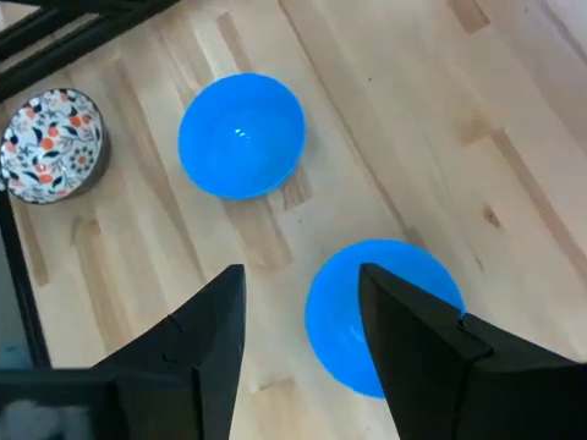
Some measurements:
How far does the camera sit from pixel (241, 117)?
A. 19.5 centimetres
B. 39.7 centimetres
C. 27.8 centimetres
D. 13.6 centimetres

B

How far does the camera sit from pixel (173, 226)?
A. 40.2 centimetres
B. 124.6 centimetres
C. 70.8 centimetres

A

How far does the camera sit from pixel (515, 36)?
A. 23.2 centimetres
B. 14.2 centimetres
C. 38.0 centimetres

C

How far does the camera sit from pixel (301, 251)?
A. 37.6 centimetres
B. 19.2 centimetres
C. 144.1 centimetres
D. 73.6 centimetres

A

How far does the camera sit from pixel (217, 309)?
A. 4.2 centimetres
B. 1.2 centimetres
C. 2.3 centimetres
D. 7.7 centimetres

D

How far does the camera sit from pixel (149, 136)?
A. 42.6 centimetres
B. 77.1 centimetres
C. 23.5 centimetres

A

Quick one: depth of pixel (44, 238)?
A. 14.3 centimetres
B. 42.5 centimetres
C. 73.1 centimetres
D. 24.7 centimetres

B

what's the real distance pixel (217, 309) to pixel (149, 136)
A. 63.0 centimetres
B. 39.2 centimetres
C. 101.4 centimetres
D. 163.2 centimetres

B

